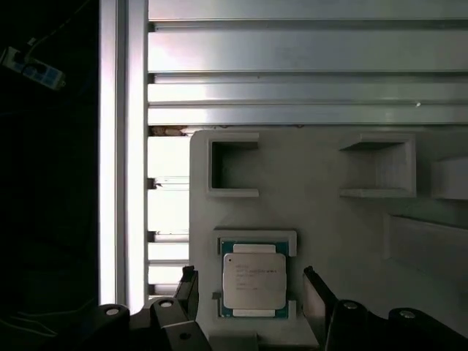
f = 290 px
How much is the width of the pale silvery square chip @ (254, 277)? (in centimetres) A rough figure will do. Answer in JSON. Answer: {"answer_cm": 4}
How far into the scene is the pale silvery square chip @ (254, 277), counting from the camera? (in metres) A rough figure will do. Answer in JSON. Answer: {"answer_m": 0.19}
